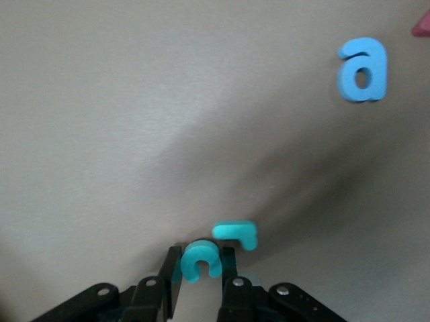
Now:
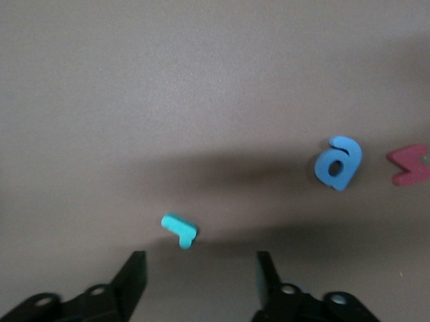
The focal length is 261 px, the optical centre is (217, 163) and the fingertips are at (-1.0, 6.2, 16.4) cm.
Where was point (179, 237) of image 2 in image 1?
[240, 241]
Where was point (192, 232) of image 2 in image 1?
[250, 229]
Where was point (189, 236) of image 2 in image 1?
[250, 234]
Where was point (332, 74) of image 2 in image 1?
out of view
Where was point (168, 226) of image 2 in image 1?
[223, 235]
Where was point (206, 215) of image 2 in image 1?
[256, 204]
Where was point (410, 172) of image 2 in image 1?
out of view
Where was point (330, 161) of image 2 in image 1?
[352, 74]
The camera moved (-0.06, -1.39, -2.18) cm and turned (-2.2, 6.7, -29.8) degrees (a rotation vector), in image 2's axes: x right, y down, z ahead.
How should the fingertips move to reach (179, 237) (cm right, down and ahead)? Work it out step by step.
Same point in image 1: (240, 241)
Lens distortion: small
Corrected for the turn = (240, 241) rotated by (2.2, -6.7, 29.8) degrees = (172, 224)
Parallax in y = 224 - 237 = -13 px
Pixels from centre = 224 - 163 = 61 px
Depth = (focal length * move down - pixels from centre * move ahead) / parallax = (261 * (-1.39) - 61 * (-2.18)) / (-13) = (-362.79 - (-132.98)) / (-13) = -229.81 / (-13) = 17.7 cm
Right of the camera = (x - centre x) * depth / focal length = (179 - 217) * 17.7 / 261 = -2.6 cm
Down from the camera = (y - centre y) * depth / focal length = (237 - 163) * 17.7 / 261 = 5.0 cm
Offset = (right, down, depth) - fingertips = (-2.6, 5.0, 17.7) - (-1.0, 6.2, 16.4) = (-1.6, -1.2, 1.3) cm
Between the fingers? maybe
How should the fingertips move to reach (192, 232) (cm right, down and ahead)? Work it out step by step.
Same point in image 1: (250, 229)
Lens distortion: small
Corrected for the turn = (250, 229) rotated by (2.2, -6.7, 29.8) degrees = (186, 219)
Parallax in y = 219 - 232 = -13 px
Pixels from centre = 219 - 163 = 56 px
Depth = (focal length * move down - pixels from centre * move ahead) / parallax = (261 * (-1.39) - 56 * (-2.18)) / (-13) = (-362.79 - (-122.08)) / (-13) = -240.71 / (-13) = 18.5 cm
Right of the camera = (x - centre x) * depth / focal length = (192 - 217) * 18.5 / 261 = -1.8 cm
Down from the camera = (y - centre y) * depth / focal length = (232 - 163) * 18.5 / 261 = 4.9 cm
Offset = (right, down, depth) - fingertips = (-1.8, 4.9, 18.5) - (-1.0, 6.2, 16.4) = (-0.8, -1.3, 2.1) cm
Between the fingers? no
